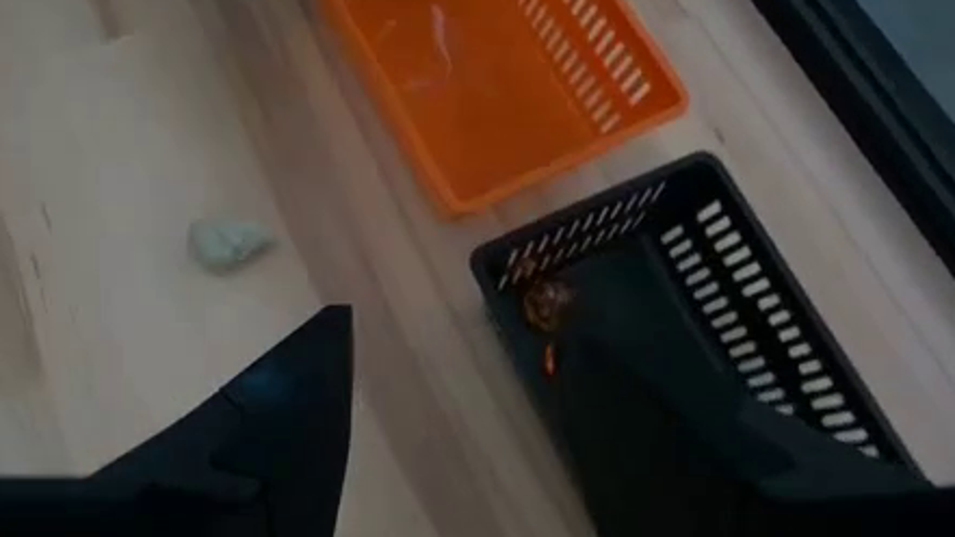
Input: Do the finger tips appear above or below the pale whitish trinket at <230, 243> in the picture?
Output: The finger tips appear below the pale whitish trinket at <230, 243> in the picture.
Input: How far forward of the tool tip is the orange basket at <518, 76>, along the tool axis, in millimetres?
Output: Still 249 mm.
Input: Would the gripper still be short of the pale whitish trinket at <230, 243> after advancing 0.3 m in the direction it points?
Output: no
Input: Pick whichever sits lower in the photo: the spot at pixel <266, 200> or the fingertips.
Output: In the photo, the fingertips appear lower than the spot at pixel <266, 200>.
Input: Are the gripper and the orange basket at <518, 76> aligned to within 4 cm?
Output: no
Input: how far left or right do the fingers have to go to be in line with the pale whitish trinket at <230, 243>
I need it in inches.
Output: 2.9 in to the left.
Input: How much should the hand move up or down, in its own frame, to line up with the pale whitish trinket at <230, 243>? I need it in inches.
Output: Shift 2.3 in down.
